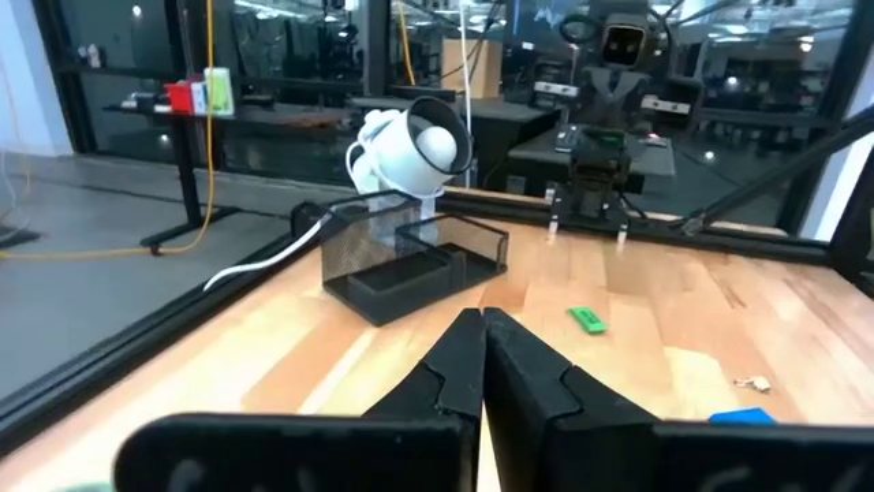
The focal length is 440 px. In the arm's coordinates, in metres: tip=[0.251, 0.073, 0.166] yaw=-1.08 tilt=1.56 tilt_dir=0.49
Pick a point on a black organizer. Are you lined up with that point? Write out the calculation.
Black organizer: at (409, 260)
Spot straight below the gripper: below the image
Gap right in the image ≈ -0.041 m
Gap up in the image ≈ 0.389 m
Image right, in the arm's axes = (cos(yaw), sin(yaw)) = (cos(-1.08), sin(-1.08)) = (0.471, -0.882)
Image up, in the arm's axes = (-sin(yaw), cos(yaw)) = (0.882, 0.471)
Move = gap right × image right + gap up × image up = -0.041 × (0.471, -0.882) + 0.389 × (0.882, 0.471) = (0.324, 0.219) m
Target = tip + move = (0.251, 0.073) + (0.324, 0.219) = (0.575, 0.292) m
Distance to move = √(0.324² + 0.219²) = 0.391 m
Lined up (within 0.02 m)? 0.391 ≥ 0.02, so no
